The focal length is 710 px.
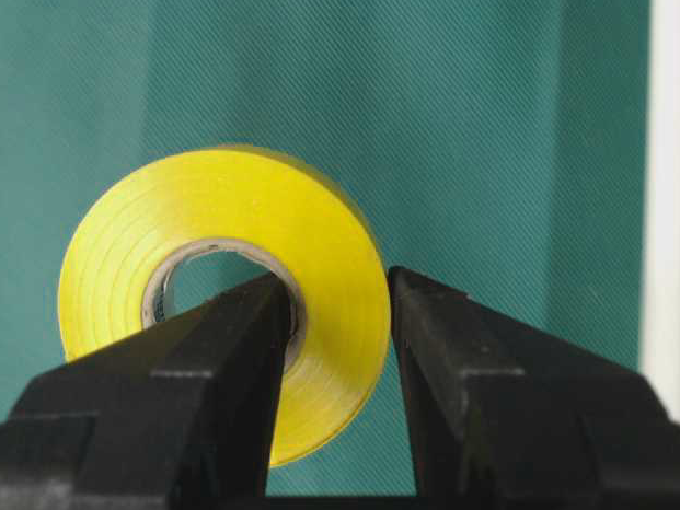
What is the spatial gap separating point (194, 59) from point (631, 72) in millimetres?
140

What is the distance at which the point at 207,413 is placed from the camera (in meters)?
0.089

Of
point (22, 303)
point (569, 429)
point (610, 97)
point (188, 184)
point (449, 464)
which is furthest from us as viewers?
point (610, 97)

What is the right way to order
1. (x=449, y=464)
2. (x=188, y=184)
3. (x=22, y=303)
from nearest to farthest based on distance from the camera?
(x=449, y=464) → (x=188, y=184) → (x=22, y=303)

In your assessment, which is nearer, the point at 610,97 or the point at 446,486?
the point at 446,486

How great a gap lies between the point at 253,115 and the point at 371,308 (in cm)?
9.7

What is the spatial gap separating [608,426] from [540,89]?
6.73 inches

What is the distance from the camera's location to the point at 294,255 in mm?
146

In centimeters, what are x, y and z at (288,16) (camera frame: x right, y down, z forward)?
(-1.6, -7.5, 22.3)

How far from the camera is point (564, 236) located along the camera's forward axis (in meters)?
0.227

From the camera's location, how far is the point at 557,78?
0.755ft

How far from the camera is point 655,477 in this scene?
0.078 meters

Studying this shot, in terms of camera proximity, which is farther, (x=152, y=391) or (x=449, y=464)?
(x=449, y=464)

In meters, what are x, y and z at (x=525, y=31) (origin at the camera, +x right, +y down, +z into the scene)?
(0.060, -0.072, 0.230)

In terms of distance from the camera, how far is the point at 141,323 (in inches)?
5.75

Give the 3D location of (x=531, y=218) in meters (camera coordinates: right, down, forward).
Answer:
(0.061, -0.012, 0.226)

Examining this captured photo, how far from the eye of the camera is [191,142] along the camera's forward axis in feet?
0.717

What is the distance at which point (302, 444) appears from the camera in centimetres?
15.0

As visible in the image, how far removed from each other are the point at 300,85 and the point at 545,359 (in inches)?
5.96

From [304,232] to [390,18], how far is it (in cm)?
11.0

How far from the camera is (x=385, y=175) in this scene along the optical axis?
0.733ft

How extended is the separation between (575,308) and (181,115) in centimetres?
13.7

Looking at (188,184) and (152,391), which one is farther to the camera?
(188,184)
